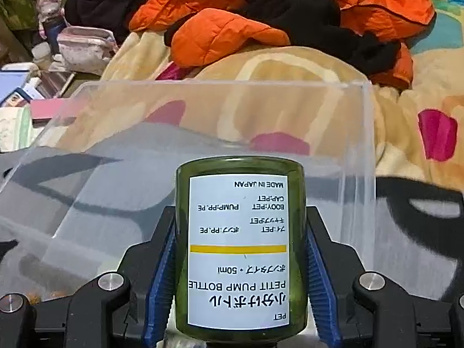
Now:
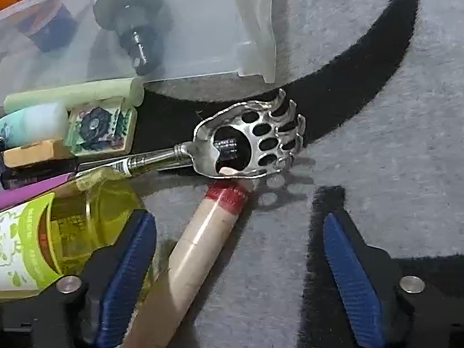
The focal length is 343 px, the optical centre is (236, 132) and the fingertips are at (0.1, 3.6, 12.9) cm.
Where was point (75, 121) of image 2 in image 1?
[177, 347]
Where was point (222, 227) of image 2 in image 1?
out of view
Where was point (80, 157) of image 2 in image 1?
out of view
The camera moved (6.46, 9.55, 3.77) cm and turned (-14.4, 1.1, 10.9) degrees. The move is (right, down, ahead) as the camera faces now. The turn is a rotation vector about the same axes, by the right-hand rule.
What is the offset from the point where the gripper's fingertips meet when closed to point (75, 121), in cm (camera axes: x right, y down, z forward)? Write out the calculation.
Same point in image 1: (177, 347)
Lens distortion: too large to triangulate
Depth ≈ 16.5 cm
Right of the camera ≈ -8.4 cm
Down from the camera ≈ -0.6 cm
Offset = (right, down, depth) - fingertips = (-8.4, -0.6, 16.5) - (0.1, 3.6, 12.9) = (-8.5, -4.2, 3.6) cm
Would closing now pinch that exact spot? no
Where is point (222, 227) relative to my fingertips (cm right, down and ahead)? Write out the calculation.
Same point in image 1: out of view, so can't triangulate
Depth ≈ 12.2 cm
Right of the camera = (x - centre x) · depth / focal length = (222 - 236) · 12.2 / 343 = -0.5 cm
Down from the camera = (y - centre y) · depth / focal length = (227 - 132) · 12.2 / 343 = 3.4 cm
Offset = (right, down, depth) - fingertips = (-0.5, 3.4, 12.2) - (0.1, 3.6, 12.9) = (-0.6, -0.2, -0.7) cm
Would closing now pinch that exact spot? yes
